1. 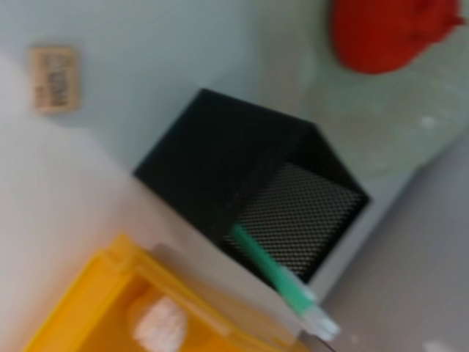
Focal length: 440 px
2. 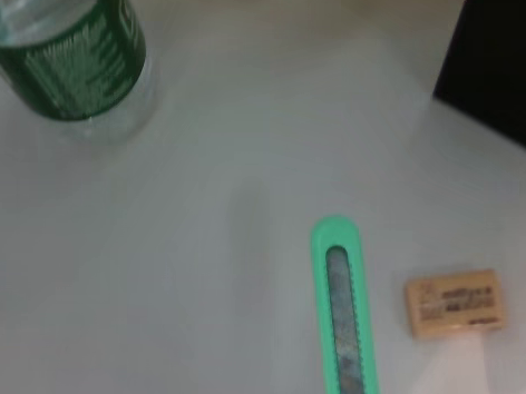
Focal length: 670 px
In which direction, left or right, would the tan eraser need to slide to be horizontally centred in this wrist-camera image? left
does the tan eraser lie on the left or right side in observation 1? left
